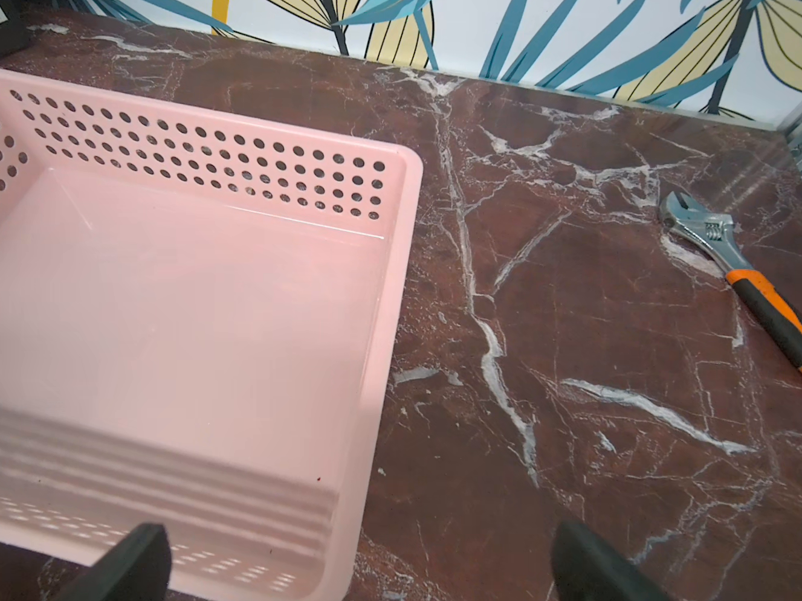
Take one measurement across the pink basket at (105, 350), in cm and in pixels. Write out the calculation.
Real size ~ 27.0 cm
Edge pixels: (41, 551), (128, 96)
Size in pixels = sqrt((128 - 41)**2 + (551 - 96)**2) = 463 px
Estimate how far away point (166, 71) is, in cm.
44.0
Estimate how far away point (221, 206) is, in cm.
35.0
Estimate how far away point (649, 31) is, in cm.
42.8
